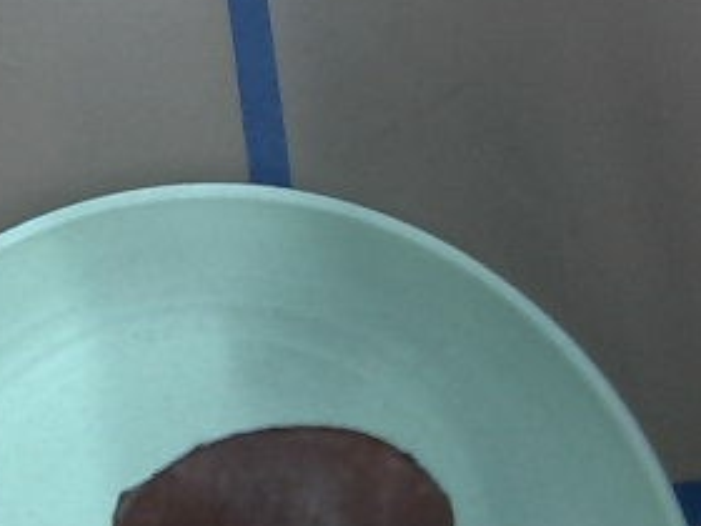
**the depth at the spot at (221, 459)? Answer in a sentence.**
The spot at (221, 459) lies at roughly 13.6 centimeters from the camera.

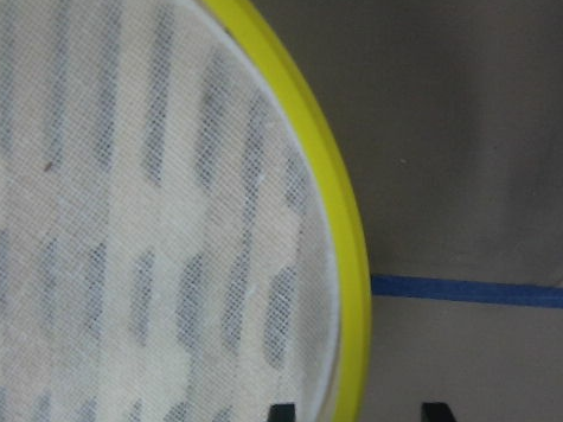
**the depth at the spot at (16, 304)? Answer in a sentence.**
The spot at (16, 304) lies at roughly 22.0 centimeters from the camera.

